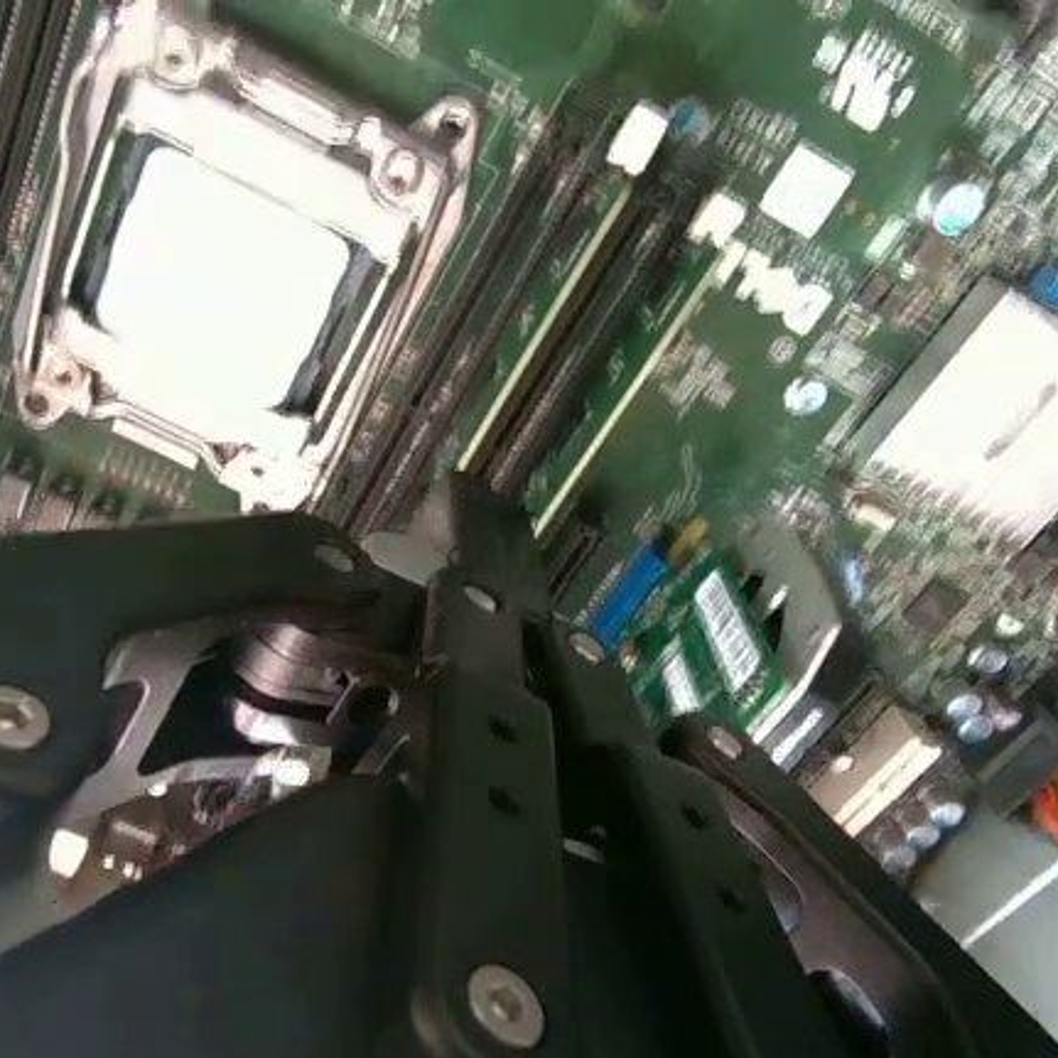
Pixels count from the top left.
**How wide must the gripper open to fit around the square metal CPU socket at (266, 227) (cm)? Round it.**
7 cm

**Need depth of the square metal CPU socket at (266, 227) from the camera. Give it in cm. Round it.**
19 cm

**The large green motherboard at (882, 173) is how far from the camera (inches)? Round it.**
7 in

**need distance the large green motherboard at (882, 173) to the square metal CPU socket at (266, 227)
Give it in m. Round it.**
0.12 m

